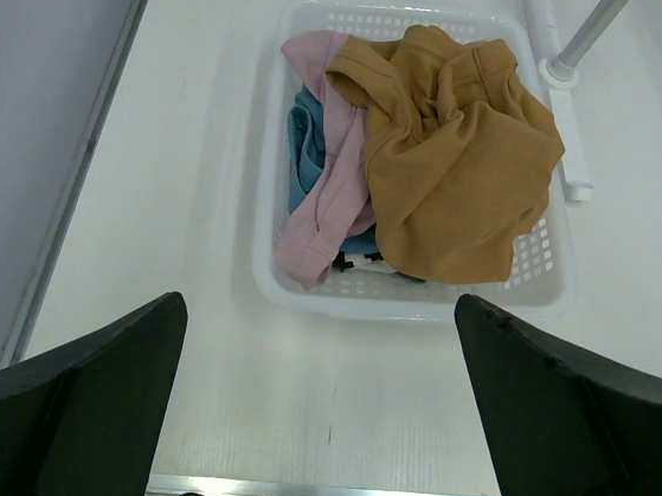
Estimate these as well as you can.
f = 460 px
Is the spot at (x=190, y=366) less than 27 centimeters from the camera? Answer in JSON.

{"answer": false}

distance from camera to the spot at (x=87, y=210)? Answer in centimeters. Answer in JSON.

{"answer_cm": 47.8}

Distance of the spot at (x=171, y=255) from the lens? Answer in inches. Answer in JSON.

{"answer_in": 18.3}

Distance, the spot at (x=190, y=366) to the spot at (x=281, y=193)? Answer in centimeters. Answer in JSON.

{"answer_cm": 18.0}

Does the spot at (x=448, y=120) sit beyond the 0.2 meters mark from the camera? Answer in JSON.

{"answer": true}

